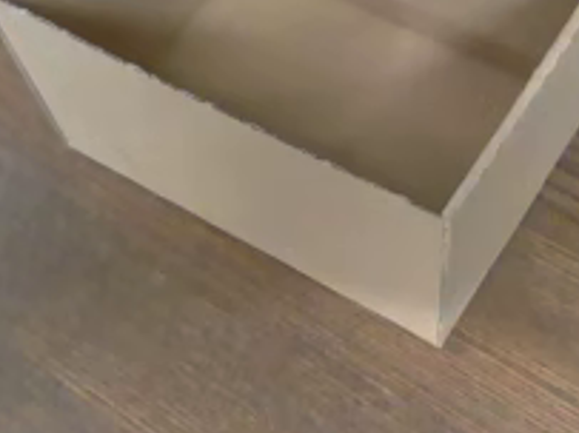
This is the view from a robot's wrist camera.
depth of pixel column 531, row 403 around 0.341 meters
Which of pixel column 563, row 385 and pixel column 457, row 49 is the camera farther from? pixel column 457, row 49
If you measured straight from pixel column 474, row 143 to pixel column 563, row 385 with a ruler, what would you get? around 0.113 meters
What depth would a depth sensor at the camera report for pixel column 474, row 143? around 0.398 meters
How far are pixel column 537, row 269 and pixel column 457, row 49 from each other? around 0.115 meters
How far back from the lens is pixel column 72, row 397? around 0.369 meters
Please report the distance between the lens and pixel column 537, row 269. around 0.367 meters
